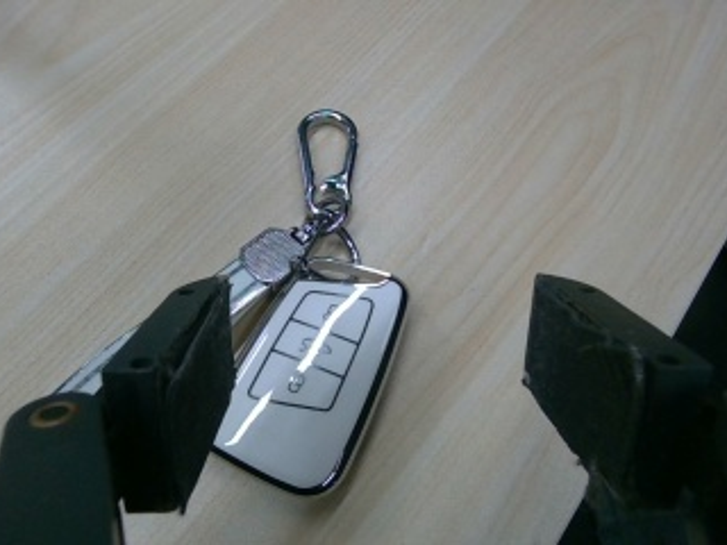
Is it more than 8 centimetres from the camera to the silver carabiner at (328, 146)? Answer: yes
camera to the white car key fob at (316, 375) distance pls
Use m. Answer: 0.136 metres
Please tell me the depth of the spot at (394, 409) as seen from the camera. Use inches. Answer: 5.8 inches
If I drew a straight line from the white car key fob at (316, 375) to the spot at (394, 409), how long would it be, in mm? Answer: 28 millimetres
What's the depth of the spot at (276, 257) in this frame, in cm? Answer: 15.5 centimetres
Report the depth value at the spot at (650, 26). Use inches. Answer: 8.4 inches
